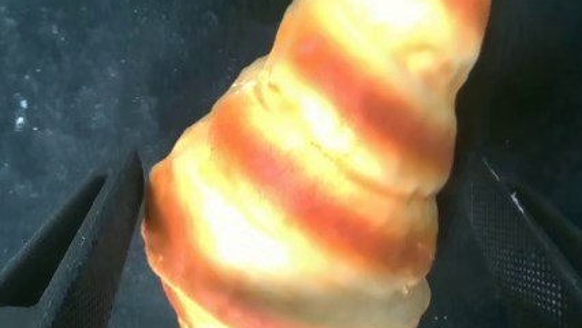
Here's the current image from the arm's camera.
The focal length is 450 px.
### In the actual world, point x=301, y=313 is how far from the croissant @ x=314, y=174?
3 cm or so.

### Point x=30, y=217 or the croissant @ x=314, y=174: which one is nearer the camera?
The croissant @ x=314, y=174 is closer to the camera.

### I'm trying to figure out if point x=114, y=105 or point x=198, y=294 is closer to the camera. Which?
point x=198, y=294

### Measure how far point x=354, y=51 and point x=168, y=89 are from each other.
Roughly 6 cm in a straight line.

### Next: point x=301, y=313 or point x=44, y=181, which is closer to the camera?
I'd say point x=301, y=313.

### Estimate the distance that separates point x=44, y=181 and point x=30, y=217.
My estimate is 2 cm.

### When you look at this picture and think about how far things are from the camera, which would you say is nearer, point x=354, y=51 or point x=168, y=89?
The nearer one is point x=354, y=51.

